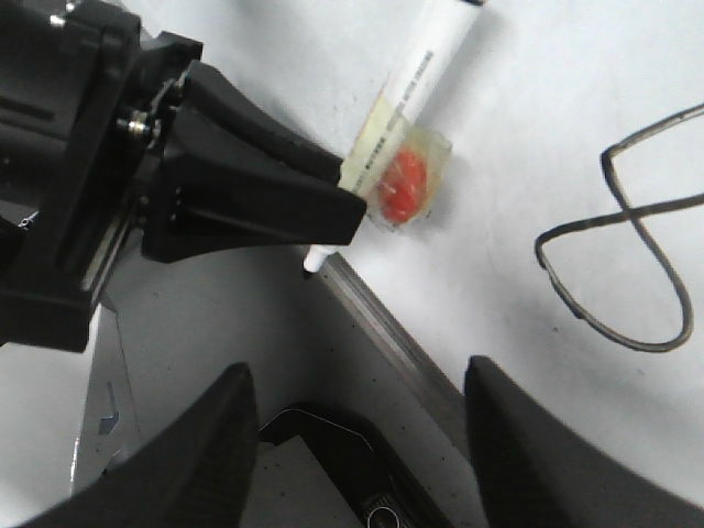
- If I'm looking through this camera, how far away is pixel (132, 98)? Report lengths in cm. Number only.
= 16
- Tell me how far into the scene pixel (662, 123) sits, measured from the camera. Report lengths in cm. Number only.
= 16
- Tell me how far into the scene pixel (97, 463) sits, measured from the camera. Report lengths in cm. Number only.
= 46
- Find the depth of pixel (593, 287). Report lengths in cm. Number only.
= 19
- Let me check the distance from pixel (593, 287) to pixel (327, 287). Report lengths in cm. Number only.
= 14
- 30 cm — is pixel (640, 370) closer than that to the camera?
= Yes
